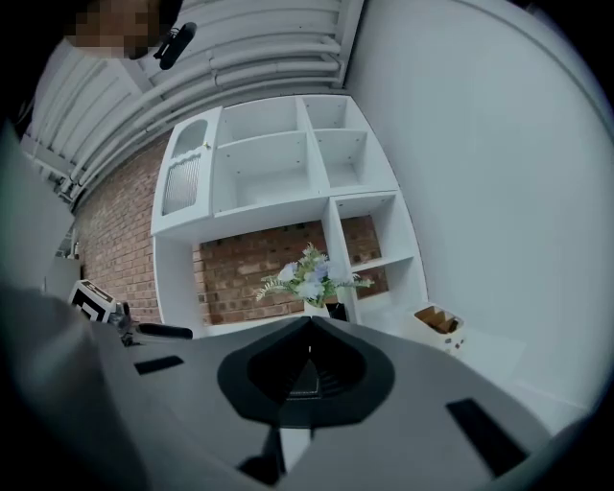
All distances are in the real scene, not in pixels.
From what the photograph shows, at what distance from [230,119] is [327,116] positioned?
54.9 centimetres

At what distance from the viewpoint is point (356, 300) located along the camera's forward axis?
42.2 cm

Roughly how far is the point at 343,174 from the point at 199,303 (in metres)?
1.04

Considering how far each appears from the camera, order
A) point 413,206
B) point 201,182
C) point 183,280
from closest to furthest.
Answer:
1. point 201,182
2. point 413,206
3. point 183,280

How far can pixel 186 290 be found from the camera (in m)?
0.54

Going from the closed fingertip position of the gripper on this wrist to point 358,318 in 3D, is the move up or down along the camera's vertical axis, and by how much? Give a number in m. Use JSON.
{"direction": "down", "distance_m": 0.175}

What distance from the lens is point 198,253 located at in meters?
0.70

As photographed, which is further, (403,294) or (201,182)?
(403,294)

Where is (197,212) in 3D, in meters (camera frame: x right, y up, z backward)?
(-0.381, 0.114, -0.412)

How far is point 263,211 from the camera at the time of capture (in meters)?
0.48

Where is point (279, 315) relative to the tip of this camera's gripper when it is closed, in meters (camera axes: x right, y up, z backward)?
(-0.145, -0.298, -0.579)

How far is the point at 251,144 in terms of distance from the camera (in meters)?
0.51

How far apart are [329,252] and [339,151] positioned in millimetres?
517

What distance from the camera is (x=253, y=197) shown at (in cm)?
70.2

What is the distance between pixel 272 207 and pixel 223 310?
0.61 metres

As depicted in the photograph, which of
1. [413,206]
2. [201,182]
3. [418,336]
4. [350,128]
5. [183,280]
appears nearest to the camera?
[418,336]

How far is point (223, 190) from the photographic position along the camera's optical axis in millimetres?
530

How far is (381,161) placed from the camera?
529 millimetres

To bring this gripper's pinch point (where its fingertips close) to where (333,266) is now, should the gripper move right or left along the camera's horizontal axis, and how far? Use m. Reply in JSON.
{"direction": "right", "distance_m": 0.062}

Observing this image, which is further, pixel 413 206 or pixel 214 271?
pixel 214 271

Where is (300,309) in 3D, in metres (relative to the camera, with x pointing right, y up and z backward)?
(-0.045, -0.320, -0.695)

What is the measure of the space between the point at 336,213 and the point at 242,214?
0.32 metres

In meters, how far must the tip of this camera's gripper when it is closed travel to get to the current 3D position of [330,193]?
0.44

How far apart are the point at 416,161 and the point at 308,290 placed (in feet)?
1.94

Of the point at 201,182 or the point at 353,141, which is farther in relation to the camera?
the point at 353,141

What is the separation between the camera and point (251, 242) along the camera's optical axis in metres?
0.73

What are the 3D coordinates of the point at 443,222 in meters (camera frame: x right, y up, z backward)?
(0.441, 0.079, -0.373)
